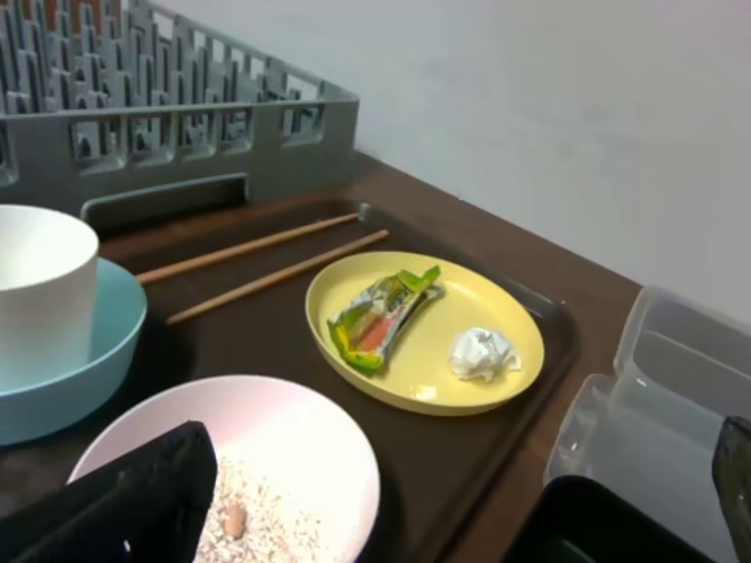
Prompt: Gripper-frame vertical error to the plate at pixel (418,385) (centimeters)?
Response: Down: 14 centimeters

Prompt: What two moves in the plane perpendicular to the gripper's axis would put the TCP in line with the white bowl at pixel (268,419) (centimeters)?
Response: Left: 9 centimeters and down: 10 centimeters

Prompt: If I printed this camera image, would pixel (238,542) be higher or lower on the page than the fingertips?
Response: Lower

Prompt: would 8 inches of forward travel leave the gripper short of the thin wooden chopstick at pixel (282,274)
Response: Yes

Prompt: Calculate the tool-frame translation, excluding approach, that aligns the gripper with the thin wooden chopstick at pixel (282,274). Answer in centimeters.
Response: Left: 14 centimeters and down: 10 centimeters

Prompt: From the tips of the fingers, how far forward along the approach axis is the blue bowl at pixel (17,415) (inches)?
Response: 4 inches

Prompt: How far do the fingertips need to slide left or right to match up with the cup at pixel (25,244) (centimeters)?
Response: Left: 21 centimeters

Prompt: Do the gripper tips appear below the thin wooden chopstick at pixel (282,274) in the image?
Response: Yes

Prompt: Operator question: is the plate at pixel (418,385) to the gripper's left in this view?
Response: Yes

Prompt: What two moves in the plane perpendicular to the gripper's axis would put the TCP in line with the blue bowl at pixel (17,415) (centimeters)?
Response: Left: 20 centimeters and down: 8 centimeters

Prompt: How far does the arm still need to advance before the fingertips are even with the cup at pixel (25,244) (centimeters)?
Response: 16 centimeters

